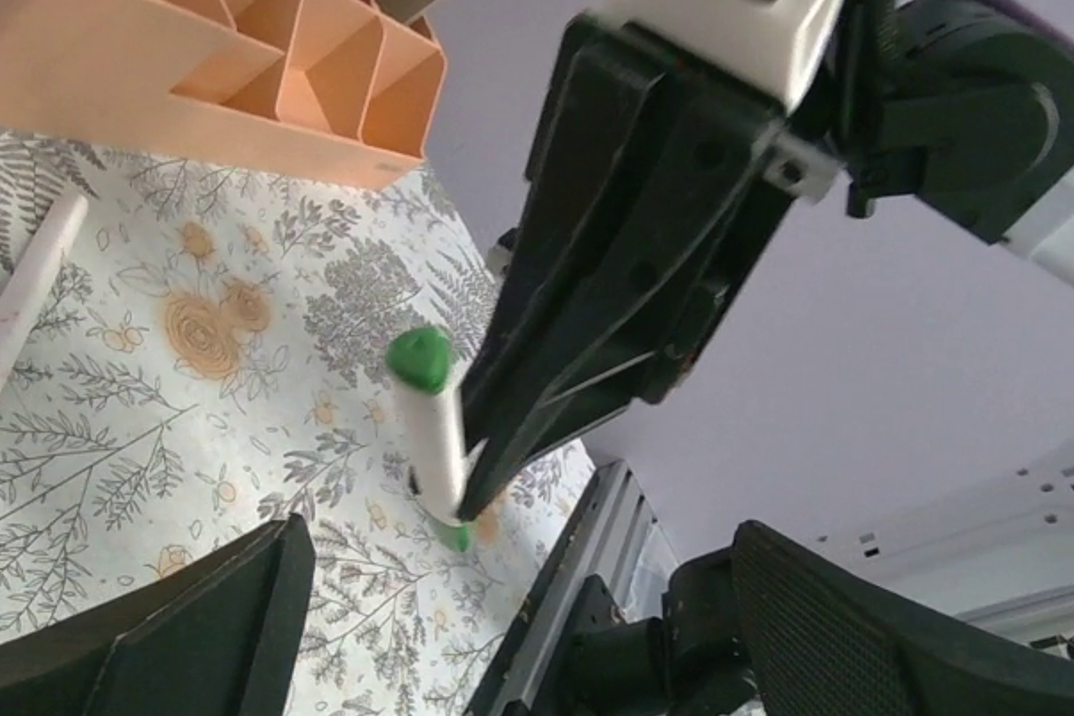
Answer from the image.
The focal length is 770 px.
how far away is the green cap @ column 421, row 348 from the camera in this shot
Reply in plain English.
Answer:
The camera is separated from the green cap @ column 421, row 348 by 14.1 cm.
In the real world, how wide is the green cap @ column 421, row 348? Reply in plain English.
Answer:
The real-world width of the green cap @ column 421, row 348 is close to 1.2 cm.
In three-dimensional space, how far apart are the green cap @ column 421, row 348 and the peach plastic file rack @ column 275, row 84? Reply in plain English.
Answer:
Taking depth into account, the green cap @ column 421, row 348 and the peach plastic file rack @ column 275, row 84 are 33.2 cm apart.
